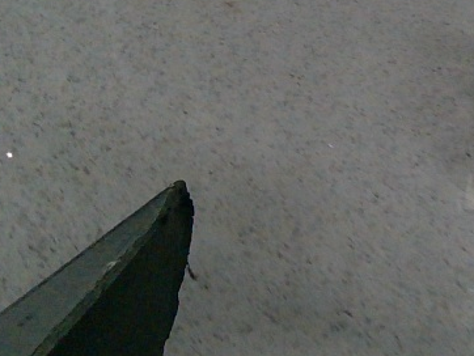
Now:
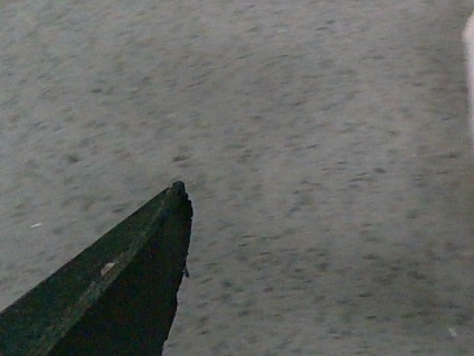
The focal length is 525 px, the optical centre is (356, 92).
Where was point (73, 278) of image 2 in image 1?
on the gripper
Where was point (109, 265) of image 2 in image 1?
on the gripper
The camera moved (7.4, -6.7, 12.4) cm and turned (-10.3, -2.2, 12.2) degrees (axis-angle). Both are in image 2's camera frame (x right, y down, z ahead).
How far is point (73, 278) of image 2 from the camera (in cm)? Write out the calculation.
Match in image 1: it moves with the camera, so can't triangulate
Depth by eye: about 7.3 cm
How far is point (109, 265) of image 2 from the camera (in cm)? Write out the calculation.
Match in image 1: it moves with the camera, so can't triangulate
Depth by eye: about 7.5 cm
